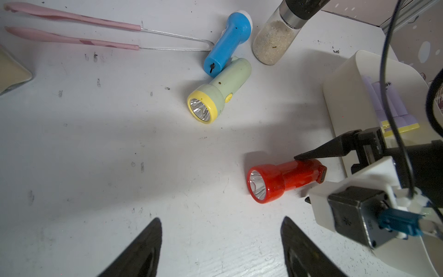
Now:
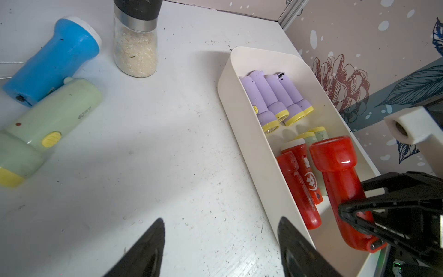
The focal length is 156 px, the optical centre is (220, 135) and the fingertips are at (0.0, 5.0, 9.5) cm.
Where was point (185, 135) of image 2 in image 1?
[295, 119]
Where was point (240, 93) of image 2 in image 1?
[362, 96]
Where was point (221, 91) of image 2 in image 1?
[327, 89]
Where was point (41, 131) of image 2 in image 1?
[227, 91]
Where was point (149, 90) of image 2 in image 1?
[272, 76]
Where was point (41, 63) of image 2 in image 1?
[225, 43]
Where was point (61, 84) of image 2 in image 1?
[230, 60]
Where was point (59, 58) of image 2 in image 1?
[233, 41]
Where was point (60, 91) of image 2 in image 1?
[234, 65]
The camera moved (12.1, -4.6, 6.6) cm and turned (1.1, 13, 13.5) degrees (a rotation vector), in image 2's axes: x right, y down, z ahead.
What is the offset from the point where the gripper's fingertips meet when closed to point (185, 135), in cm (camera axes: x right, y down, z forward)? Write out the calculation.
In image 1: (295, 119)
Lens distortion: small
Corrected for the turn = (295, 119) rotated by (-1.1, -13, -13.5) degrees = (250, 111)
Parallax in x = 250 − 185 = 65 px
Pixels from centre = 250 − 220 = 30 px
Depth = (focal length × move right − pixels from centre × move ahead) / parallax = (156 × 12.1 − 30 × 6.6) / 65 = (1887.6 − 198) / 65 = 1689.6 / 65 = 26.0 cm
Right of the camera = (x − centre x) × depth / focal length = (185 − 220) × 26.0 / 156 = -5.8 cm
Down from the camera = (y − centre y) × depth / focal length = (135 − 135) × 26.0 / 156 = 0.0 cm
Offset = (right, down, depth) − fingertips = (-5.8, 0.0, 26.0) − (0.0, 5.0, 9.5) = (-5.8, -5.0, 16.5) cm
Between the fingers? no
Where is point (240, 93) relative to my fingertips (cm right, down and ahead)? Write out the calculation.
In image 1: (362, 96)
Lens distortion: small
Corrected for the turn = (362, 96) rotated by (-1.1, -13, -13.5) degrees = (297, 81)
Parallax in x = 297 − 240 = 57 px
Pixels from centre = 297 − 220 = 77 px
Depth = (focal length × move right − pixels from centre × move ahead) / parallax = (156 × 12.1 − 77 × 6.6) / 57 = (1887.6 − 508.2) / 57 = 1379.4 / 57 = 24.2 cm
Right of the camera ≈ 3.1 cm
Down from the camera ≈ -6.1 cm
Offset = (right, down, depth) − fingertips = (3.1, -6.1, 24.2) − (0.0, 5.0, 9.5) = (3.1, -11.1, 14.7) cm
Between the fingers? no
